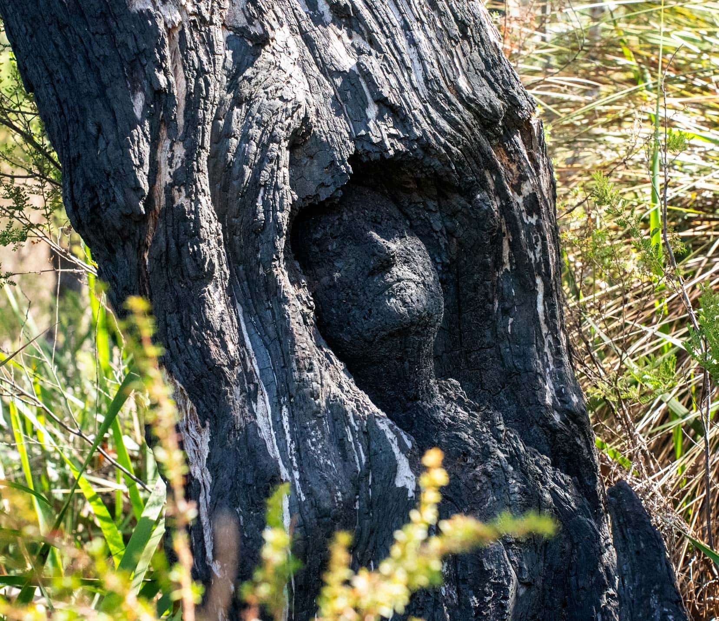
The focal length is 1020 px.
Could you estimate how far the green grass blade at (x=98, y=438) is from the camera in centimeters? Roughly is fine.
128 cm.
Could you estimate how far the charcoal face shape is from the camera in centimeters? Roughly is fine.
111 cm.
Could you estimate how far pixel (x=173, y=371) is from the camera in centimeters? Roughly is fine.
105 cm.
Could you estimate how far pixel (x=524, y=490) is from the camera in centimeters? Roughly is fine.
112 cm.
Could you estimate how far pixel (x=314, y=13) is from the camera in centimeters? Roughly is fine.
114 cm.
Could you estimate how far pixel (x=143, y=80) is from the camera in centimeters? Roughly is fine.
102 cm.
